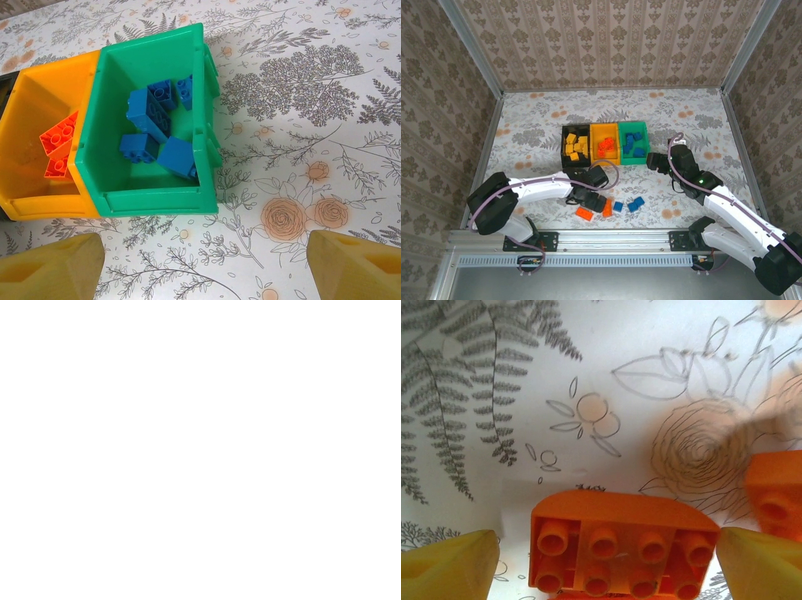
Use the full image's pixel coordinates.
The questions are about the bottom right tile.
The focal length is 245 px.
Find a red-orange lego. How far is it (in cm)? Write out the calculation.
Pixel: (620, 546)
Edge pixels: (530, 539), (712, 552)
Span in pixels = √((712 − 530)² + (552 − 539)²) = 182 px
True span ≈ 6.3 cm
Distance = focal length × true span / span in pixels = 245 × 6.3 / 182 = 8.5 cm
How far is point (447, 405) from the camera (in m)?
0.083
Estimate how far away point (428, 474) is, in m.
0.091
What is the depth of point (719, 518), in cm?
10.3
